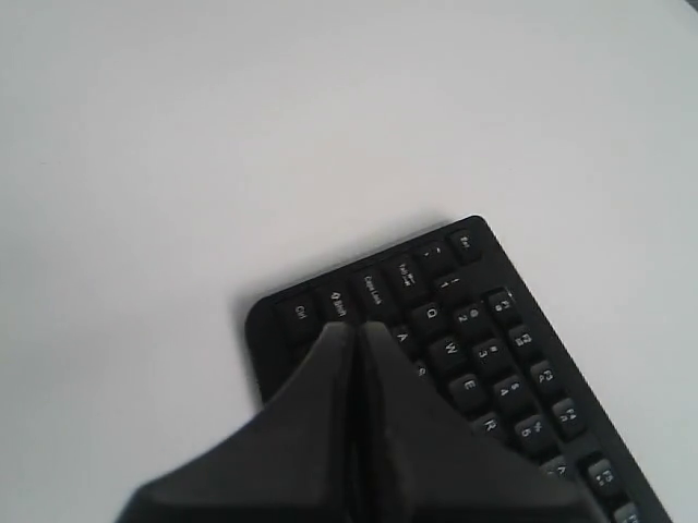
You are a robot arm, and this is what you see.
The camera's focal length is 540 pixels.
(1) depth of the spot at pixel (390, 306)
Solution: ~0.264 m
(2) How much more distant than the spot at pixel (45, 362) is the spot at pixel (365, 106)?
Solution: ~0.094 m
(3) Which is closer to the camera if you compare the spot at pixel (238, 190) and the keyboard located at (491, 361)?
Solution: The keyboard located at (491, 361)
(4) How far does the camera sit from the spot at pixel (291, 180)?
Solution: ~0.314 m
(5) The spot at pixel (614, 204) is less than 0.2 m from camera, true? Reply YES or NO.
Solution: NO
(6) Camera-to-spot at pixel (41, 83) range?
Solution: ~0.323 m
